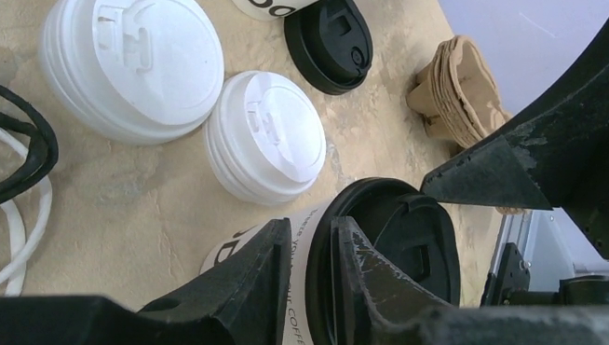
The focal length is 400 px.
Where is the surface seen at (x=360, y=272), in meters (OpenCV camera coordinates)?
(0.013, 0.023, 0.092)

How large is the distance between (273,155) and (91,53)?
0.106 metres

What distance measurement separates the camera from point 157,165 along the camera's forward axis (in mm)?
228

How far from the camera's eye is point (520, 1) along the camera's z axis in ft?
1.659

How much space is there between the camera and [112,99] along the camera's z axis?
0.188 meters

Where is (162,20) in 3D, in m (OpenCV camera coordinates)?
(-0.074, -0.079, 0.212)

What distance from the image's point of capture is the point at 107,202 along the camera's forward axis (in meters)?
0.207

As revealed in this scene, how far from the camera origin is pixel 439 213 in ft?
0.597

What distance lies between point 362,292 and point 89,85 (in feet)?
0.535

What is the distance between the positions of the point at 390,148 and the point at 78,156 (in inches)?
10.63

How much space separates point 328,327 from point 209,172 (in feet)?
0.432

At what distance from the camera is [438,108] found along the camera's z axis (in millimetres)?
385

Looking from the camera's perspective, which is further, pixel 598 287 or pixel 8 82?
pixel 598 287

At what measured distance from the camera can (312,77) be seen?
0.320 m

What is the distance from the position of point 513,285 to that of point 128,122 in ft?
1.637

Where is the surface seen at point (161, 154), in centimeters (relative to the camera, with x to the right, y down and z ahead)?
(-8.0, -1.0, 23.1)

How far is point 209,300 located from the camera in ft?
0.251

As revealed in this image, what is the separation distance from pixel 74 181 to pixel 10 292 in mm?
53

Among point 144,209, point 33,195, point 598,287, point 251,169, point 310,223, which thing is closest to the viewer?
point 310,223

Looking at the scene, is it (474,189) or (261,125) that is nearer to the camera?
(474,189)

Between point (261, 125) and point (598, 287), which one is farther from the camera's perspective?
point (598, 287)

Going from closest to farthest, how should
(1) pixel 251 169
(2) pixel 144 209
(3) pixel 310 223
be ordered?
(3) pixel 310 223, (2) pixel 144 209, (1) pixel 251 169

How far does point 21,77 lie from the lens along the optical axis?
0.628ft
